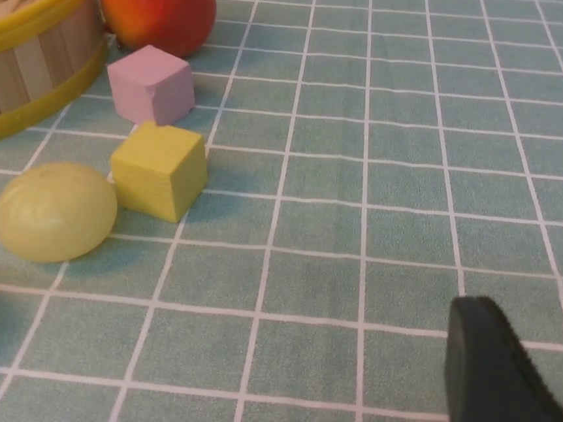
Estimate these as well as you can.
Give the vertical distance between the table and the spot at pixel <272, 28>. 0 millimetres
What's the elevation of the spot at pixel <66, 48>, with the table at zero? 34 millimetres
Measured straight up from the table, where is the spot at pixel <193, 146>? 34 millimetres
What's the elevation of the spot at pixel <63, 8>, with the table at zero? 57 millimetres
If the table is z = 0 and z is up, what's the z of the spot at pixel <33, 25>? 58 millimetres
